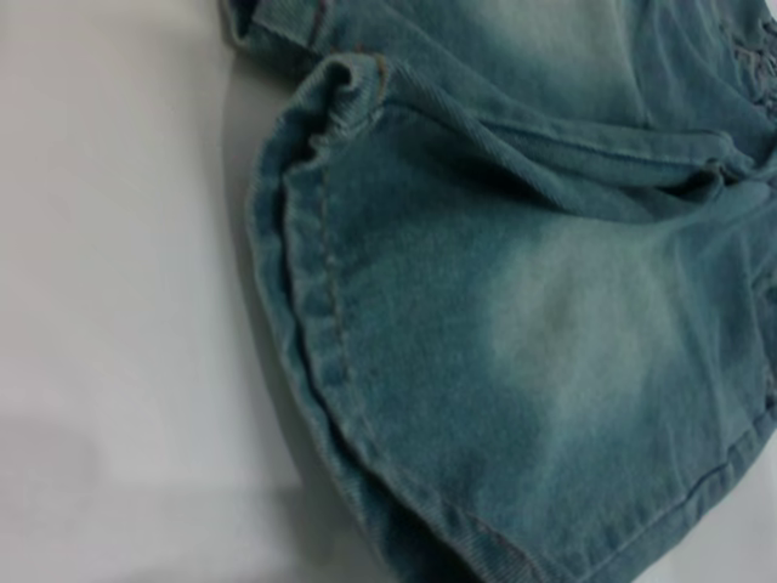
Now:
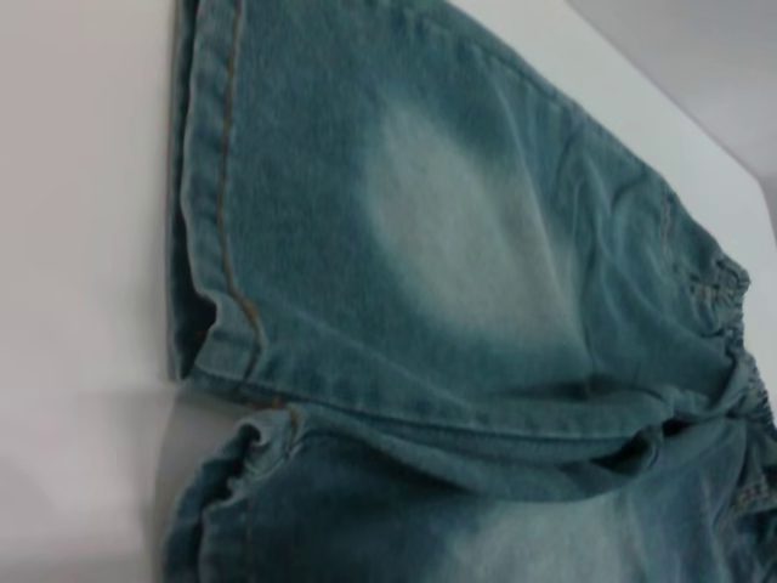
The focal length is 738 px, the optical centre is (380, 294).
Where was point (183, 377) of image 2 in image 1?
[241, 35]
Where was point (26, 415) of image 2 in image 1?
[75, 50]
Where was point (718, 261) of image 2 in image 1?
[764, 24]
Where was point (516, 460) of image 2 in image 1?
[587, 176]
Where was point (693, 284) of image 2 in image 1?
[738, 49]
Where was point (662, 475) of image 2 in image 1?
[708, 231]
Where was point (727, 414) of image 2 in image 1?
[769, 182]
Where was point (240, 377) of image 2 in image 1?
[304, 42]
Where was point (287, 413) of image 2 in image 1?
[373, 59]
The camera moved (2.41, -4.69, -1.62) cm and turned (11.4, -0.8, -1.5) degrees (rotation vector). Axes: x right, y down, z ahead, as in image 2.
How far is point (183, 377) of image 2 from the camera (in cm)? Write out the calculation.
In image 1: (241, 35)
Lens distortion: small
Without the rotation = (241, 35) rotated by (-11.4, 0.8, 1.5) degrees = (263, 188)
Parallax in y = 188 - 377 = -189 px
Pixels from centre = 188 - 294 = -106 px
Depth = (focal length * move down - pixels from centre * move ahead) / parallax = (738 * (-4.69) - (-106) * (-1.62)) / (-189) = (-3461.22 - 171.72) / (-189) = -3632.94 / (-189) = 19.2 cm
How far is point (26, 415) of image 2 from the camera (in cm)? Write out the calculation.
In image 1: (75, 50)
Lens distortion: small
Without the rotation = (75, 50) rotated by (-11.4, 0.8, 1.5) degrees = (105, 198)
Parallax in y = 198 - 415 = -217 px
Pixels from centre = 198 - 294 = -96 px
Depth = (focal length * move down - pixels from centre * move ahead) / parallax = (738 * (-4.69) - (-96) * (-1.62)) / (-217) = (-3461.22 - 155.52) / (-217) = -3616.74 / (-217) = 16.7 cm
